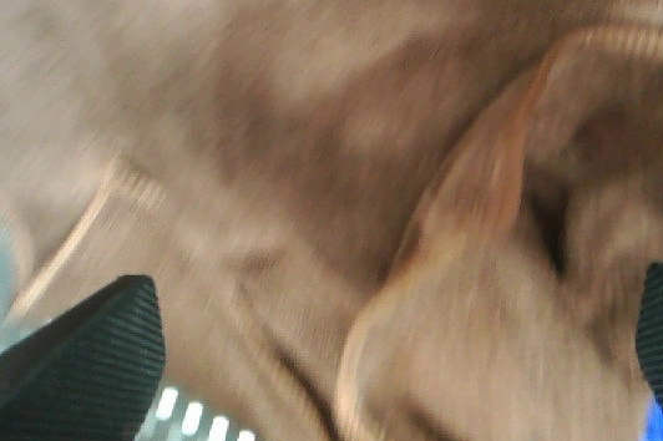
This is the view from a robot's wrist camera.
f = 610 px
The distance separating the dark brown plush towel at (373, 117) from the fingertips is 62 millimetres.
